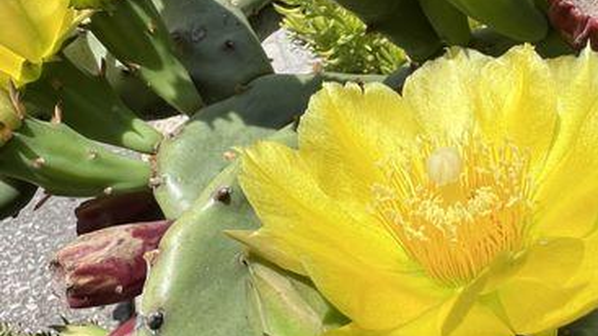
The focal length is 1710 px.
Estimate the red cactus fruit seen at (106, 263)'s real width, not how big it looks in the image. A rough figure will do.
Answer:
2 centimeters
